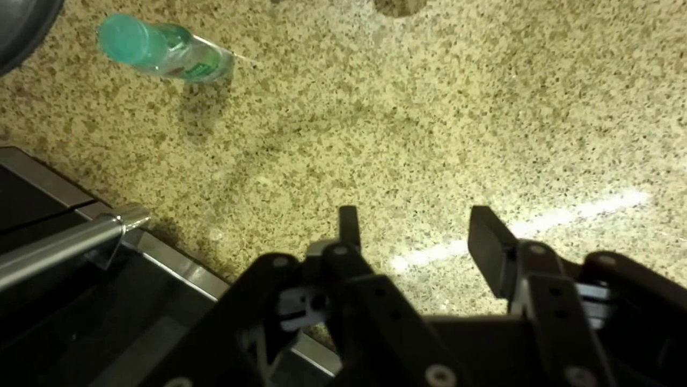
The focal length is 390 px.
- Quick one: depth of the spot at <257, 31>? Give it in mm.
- 298 mm
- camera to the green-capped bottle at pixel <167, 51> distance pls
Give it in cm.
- 21.2 cm
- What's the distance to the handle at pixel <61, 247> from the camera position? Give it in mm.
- 202 mm
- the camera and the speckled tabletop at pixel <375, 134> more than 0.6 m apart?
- No
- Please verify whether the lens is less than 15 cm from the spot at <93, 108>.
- No
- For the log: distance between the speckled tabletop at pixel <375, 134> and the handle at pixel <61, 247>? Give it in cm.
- 21.2 cm
